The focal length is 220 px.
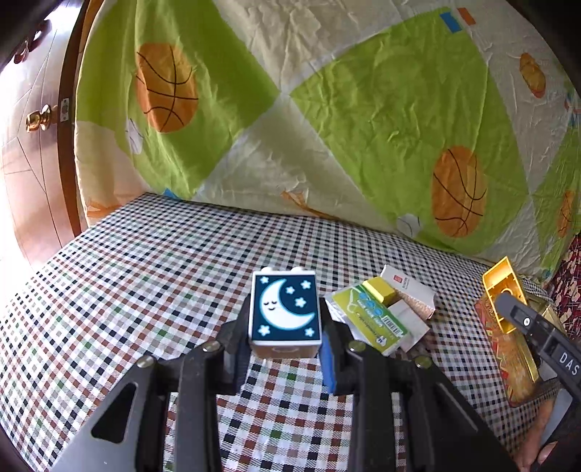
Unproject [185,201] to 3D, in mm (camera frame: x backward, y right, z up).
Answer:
(-365, -177, 83)

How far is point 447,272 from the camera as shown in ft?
1.02

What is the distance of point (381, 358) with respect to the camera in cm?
6.7

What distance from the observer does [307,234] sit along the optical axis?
13.10 inches

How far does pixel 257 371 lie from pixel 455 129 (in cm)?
40.3

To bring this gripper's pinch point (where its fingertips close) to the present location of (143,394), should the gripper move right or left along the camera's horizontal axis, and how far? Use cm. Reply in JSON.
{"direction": "left", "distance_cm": 4.3}

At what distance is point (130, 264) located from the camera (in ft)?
0.69

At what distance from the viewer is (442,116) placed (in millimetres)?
223

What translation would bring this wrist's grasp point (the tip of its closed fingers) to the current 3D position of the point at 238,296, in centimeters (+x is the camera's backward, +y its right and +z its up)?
(-7.8, -4.4, -1.2)

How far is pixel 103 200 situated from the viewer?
35.0 centimetres

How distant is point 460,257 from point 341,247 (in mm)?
306

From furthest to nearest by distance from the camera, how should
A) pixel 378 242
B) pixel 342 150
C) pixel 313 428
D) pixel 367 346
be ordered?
pixel 378 242 > pixel 342 150 > pixel 313 428 > pixel 367 346

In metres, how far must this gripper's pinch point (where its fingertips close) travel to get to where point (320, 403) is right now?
0.08

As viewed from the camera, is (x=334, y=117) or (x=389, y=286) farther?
(x=334, y=117)

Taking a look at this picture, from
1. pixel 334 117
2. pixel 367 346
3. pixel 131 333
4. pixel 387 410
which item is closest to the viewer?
pixel 387 410

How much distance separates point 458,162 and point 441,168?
0.129 ft

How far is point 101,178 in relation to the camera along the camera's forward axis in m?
0.33

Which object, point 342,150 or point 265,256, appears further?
point 342,150

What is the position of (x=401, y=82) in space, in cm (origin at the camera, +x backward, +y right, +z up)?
(-21.0, 16.1, 22.8)

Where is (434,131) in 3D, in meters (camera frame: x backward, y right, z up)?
(-0.239, 0.222, 0.172)

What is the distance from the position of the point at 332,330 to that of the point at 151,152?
0.37 m

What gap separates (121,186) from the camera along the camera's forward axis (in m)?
0.36

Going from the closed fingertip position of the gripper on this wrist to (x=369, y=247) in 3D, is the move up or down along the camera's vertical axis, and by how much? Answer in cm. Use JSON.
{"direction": "up", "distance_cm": 3.6}

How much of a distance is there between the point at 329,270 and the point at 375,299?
82 millimetres

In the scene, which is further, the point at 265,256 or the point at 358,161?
the point at 358,161

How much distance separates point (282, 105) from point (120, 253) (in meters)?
0.30

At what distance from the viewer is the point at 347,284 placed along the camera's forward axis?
0.821ft
